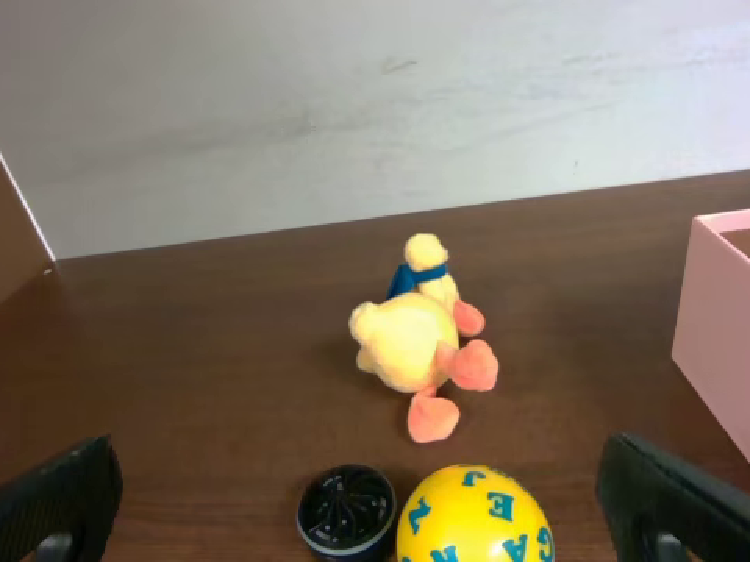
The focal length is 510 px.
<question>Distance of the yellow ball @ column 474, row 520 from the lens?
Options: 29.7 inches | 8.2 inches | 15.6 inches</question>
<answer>8.2 inches</answer>
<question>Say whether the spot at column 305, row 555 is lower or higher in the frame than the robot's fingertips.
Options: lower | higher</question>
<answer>lower</answer>
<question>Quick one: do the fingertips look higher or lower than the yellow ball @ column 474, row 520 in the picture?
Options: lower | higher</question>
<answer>higher</answer>
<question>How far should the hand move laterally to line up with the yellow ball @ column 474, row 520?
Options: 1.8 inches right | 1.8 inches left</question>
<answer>1.8 inches right</answer>
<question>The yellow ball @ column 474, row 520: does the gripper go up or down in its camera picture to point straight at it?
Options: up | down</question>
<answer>down</answer>
